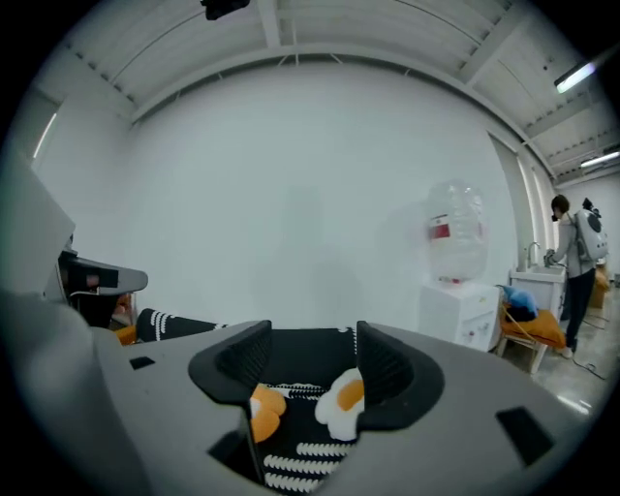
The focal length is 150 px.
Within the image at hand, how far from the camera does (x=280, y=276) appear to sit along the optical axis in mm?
719

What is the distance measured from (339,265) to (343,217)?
24.4cm

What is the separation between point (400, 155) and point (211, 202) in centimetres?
116.3

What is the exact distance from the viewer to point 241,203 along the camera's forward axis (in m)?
0.73

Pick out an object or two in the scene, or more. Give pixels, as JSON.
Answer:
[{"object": "orange pillow", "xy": [263, 408]}, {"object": "person", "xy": [573, 243]}]

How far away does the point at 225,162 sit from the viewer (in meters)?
0.74

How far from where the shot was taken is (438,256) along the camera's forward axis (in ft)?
2.01

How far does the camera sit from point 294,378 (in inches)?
23.09

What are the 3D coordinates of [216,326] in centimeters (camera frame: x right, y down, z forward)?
(-54.7, 43.1, 68.1)

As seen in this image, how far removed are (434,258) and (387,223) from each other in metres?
0.32

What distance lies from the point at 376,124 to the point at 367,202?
22.79 inches

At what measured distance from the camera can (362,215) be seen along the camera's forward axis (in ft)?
2.37

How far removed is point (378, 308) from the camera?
0.71 meters

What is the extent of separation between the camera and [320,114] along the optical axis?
0.74m

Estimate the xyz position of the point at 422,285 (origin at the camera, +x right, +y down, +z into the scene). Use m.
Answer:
(0.606, 0.196, 0.702)
